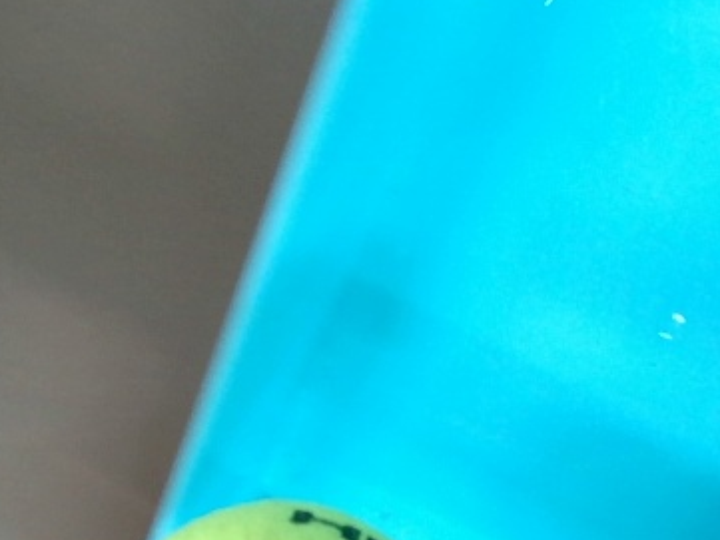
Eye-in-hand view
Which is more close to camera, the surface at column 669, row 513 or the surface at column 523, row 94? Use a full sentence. Of the two, the surface at column 669, row 513 and the surface at column 523, row 94, the one nearest the camera is the surface at column 523, row 94.
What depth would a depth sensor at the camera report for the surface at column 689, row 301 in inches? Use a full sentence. The camera is separated from the surface at column 689, row 301 by 10.3 inches.
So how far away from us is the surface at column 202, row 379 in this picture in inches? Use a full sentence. In this image, the depth of the surface at column 202, row 379 is roughly 12.4 inches.
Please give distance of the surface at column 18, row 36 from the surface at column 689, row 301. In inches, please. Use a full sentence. The estimated distance from the surface at column 689, row 301 to the surface at column 18, row 36 is 9.9 inches.
